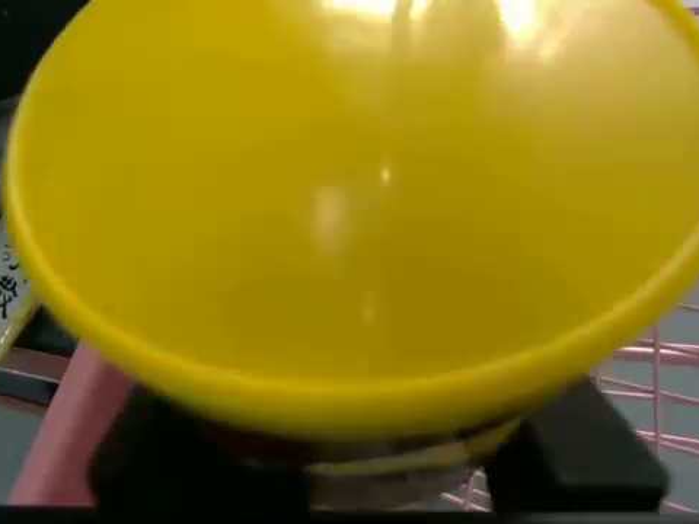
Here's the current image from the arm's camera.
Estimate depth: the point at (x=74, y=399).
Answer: 133 millimeters
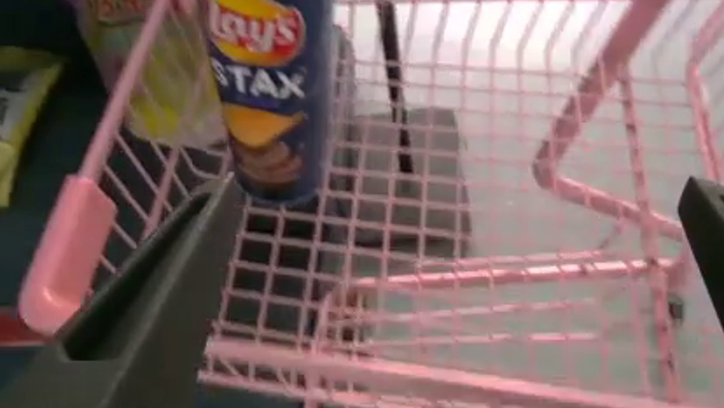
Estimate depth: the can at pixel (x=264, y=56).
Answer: 286 millimeters
